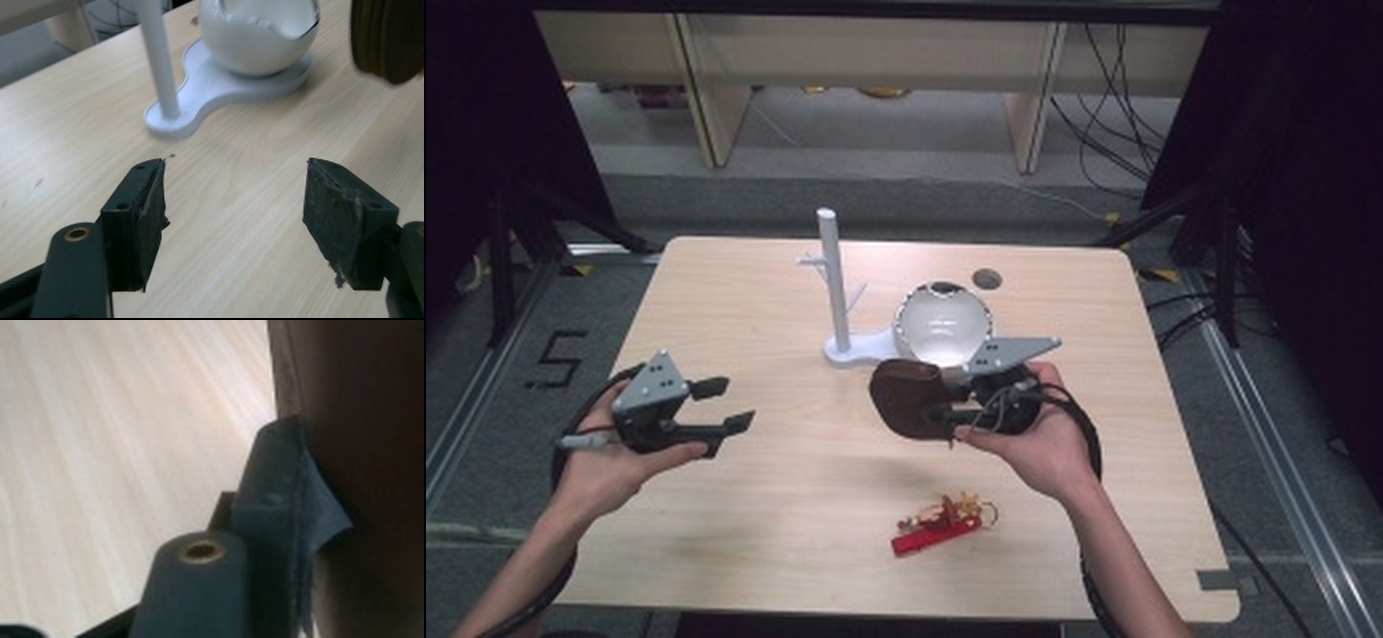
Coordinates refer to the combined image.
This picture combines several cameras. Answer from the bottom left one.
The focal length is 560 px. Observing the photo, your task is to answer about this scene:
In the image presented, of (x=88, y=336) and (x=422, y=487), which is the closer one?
(x=422, y=487)

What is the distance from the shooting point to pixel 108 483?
0.28 meters

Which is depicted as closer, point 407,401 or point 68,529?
point 407,401

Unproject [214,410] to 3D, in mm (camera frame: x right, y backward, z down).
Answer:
(2, -286, -35)

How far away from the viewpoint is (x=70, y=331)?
338 mm

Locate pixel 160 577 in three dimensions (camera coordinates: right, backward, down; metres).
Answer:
(-0.005, -0.068, 0.011)

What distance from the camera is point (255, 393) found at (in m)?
0.29

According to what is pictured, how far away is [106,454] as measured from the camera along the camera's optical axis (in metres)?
0.29

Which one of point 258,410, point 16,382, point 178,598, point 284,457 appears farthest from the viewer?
point 16,382

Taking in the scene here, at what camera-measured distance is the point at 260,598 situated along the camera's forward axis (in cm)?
7.7

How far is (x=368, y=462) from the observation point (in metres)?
0.08

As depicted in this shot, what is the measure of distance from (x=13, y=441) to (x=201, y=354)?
10.3 cm

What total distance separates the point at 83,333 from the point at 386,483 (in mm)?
288

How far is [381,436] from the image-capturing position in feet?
0.24

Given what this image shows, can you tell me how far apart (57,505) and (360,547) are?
212 mm

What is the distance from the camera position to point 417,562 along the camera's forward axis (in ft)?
0.28

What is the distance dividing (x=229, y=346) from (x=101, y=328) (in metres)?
0.08
